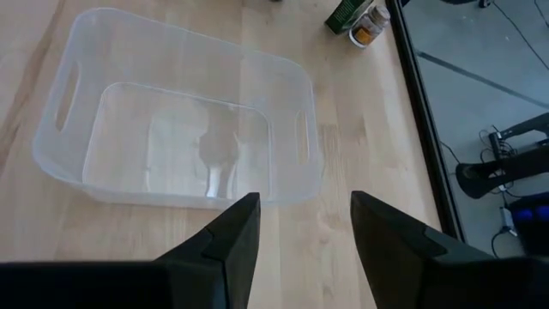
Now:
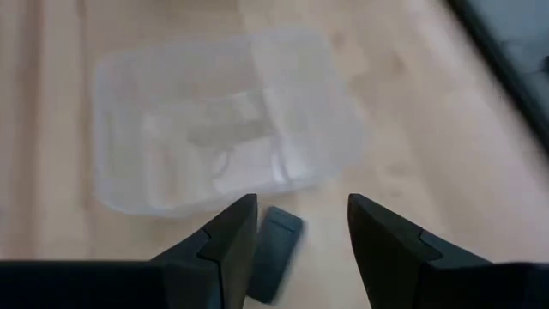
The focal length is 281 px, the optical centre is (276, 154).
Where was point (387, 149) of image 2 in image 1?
[330, 199]
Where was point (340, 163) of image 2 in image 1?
[287, 198]
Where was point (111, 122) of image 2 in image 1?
[66, 75]
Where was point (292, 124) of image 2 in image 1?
[255, 146]
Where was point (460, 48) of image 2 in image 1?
[410, 134]
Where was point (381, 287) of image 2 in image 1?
on the gripper
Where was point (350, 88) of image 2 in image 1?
[316, 133]
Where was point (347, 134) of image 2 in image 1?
[301, 174]
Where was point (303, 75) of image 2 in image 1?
[279, 105]
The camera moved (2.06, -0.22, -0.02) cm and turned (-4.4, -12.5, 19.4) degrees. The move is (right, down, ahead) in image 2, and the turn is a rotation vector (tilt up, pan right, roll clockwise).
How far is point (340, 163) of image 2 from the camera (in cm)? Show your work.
Match in image 1: (287, 198)
Lens distortion: small
Corrected for the turn = (287, 198) rotated by (4.4, 12.5, -19.4) degrees = (359, 161)
Shift in x = 359 − 340 = 19 px
Pixels from centre = 359 − 276 = 83 px
Depth = (focal length × move right − pixels from centre × move ahead) ÷ shift = (281 × 2.06 − 83 × (-0.02)) ÷ 19 = (578.86 − (-1.66)) ÷ 19 = 580.52 ÷ 19 = 30.6 cm
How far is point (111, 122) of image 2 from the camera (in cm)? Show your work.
Match in image 1: (66, 75)
Lens distortion: small
Corrected for the turn = (66, 75) rotated by (4.4, 12.5, -19.4) degrees = (131, 120)
Shift in x = 131 − 111 = 20 px
Pixels from centre = 131 − 276 = -145 px
Depth = (focal length × move right − pixels from centre × move ahead) ÷ shift = (281 × 2.06 − (-145) × (-0.02)) ÷ 20 = (578.86 − 2.9) ÷ 20 = 575.96 ÷ 20 = 28.8 cm
